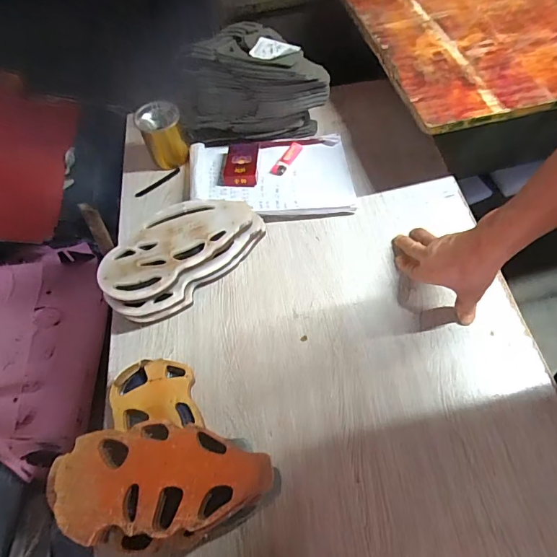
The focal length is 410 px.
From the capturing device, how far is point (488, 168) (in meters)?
1.501

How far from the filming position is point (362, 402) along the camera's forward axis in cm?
52.4

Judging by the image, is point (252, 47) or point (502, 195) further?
point (502, 195)

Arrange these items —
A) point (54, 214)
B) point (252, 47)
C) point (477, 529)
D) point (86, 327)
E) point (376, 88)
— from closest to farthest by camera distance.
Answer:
point (477, 529)
point (252, 47)
point (376, 88)
point (86, 327)
point (54, 214)

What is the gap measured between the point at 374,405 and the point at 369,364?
2.11 inches

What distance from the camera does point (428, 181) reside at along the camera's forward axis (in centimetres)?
69.3

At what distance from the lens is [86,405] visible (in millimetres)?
1195

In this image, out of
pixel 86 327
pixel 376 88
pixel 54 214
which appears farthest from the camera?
pixel 54 214

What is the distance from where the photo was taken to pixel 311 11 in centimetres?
84.2

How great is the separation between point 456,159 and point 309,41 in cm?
82.1

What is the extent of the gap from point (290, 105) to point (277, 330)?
39.2cm

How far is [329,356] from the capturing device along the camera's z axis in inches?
21.86

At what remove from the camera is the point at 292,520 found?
1.512ft

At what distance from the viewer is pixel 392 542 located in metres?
0.450

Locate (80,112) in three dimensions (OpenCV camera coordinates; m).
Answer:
(-0.734, -0.613, 1.505)

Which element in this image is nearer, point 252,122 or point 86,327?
point 252,122

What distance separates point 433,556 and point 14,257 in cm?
138.6

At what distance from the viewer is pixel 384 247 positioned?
25.38 inches

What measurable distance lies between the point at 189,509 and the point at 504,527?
345 mm

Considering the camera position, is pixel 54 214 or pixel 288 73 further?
pixel 54 214

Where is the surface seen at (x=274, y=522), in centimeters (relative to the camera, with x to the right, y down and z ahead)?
(-0.4, 27.6, 46.0)

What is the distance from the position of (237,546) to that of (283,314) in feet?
0.934

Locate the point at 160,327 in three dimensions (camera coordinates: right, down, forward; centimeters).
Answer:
(-17.1, 7.1, 58.9)
